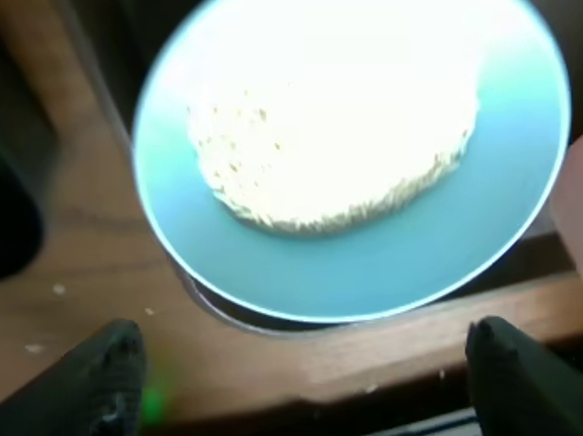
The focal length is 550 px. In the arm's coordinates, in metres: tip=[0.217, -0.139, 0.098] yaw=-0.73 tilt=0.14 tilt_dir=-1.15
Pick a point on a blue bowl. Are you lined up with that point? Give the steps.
Blue bowl: at (344, 125)
Going straight down, the gripper lands at: (267, 113)
Error right in the image ≈ 0.025 m
Error up in the image ≈ -0.006 m
Image right, in the arm's axes = (cos(yaw), sin(yaw)) = (cos(-0.73), sin(-0.73)) = (0.745, -0.667)
Image up, in the arm's axes = (-sin(yaw), cos(yaw)) = (0.667, 0.745)
Move = error right · image right + error up · image up = 0.025 · (0.745, -0.667) + (-0.006) · (0.667, 0.745) = (0.015, -0.021) m
Target = tip + move = (0.217, -0.139) + (0.015, -0.021) = (0.232, -0.160) m
Length of the move = √(0.015² + (-0.021)²) = 0.026 m
Lined up (within 0.02 m)? 0.026 ≥ 0.02, so no
